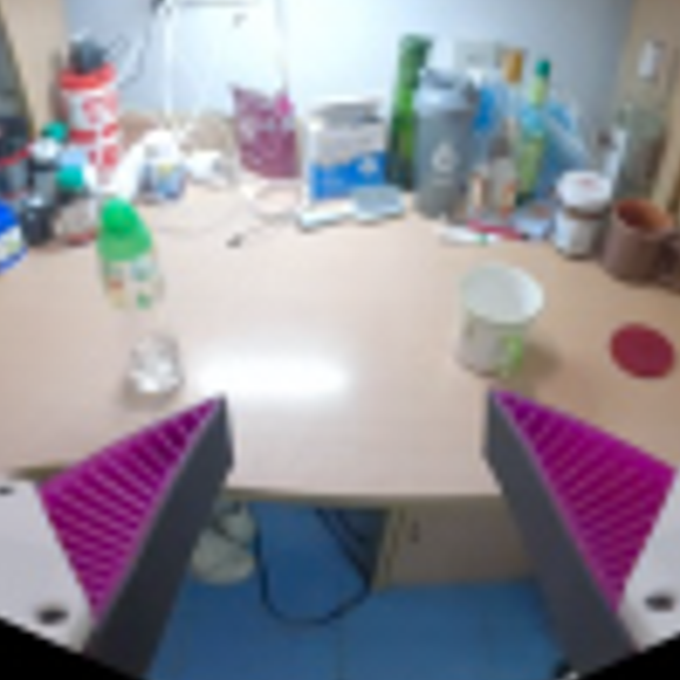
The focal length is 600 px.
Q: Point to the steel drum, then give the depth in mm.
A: I can't tell, because I don't see any steel drum.
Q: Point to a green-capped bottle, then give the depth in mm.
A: x=133, y=264, 524 mm
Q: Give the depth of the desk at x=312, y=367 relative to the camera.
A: Roughly 692 mm from the viewpoint.
